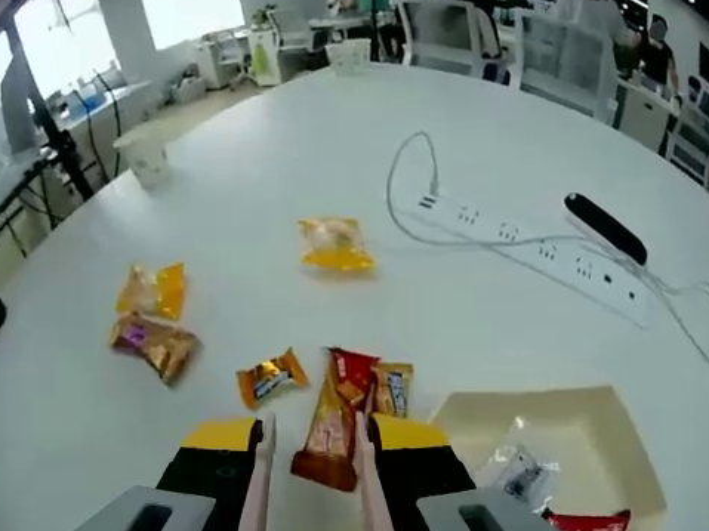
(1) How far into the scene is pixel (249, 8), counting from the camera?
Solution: 372.0 cm
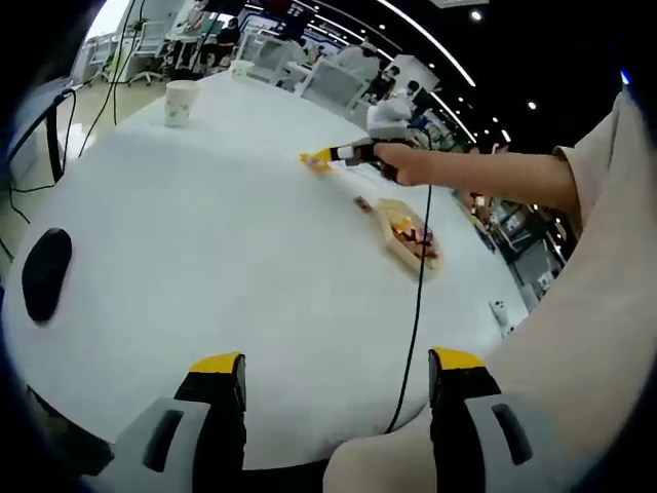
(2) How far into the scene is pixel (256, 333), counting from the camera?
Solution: 19.4 cm
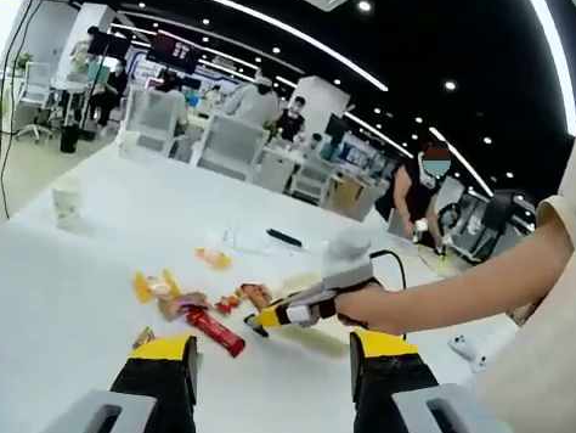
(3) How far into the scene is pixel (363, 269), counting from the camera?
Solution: 31.0 cm
